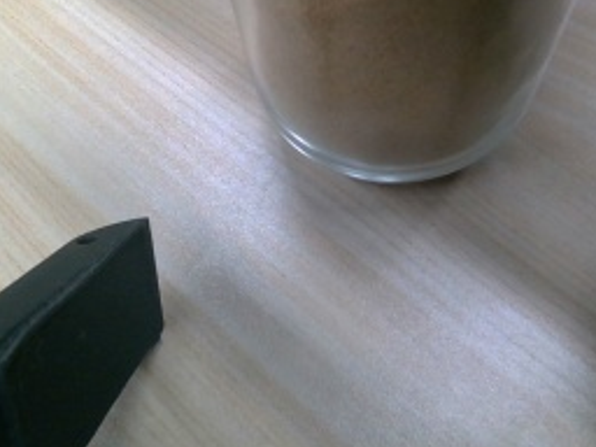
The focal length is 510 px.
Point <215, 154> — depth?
14.9cm
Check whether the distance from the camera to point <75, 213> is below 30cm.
yes
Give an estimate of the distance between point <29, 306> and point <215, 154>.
8.8cm
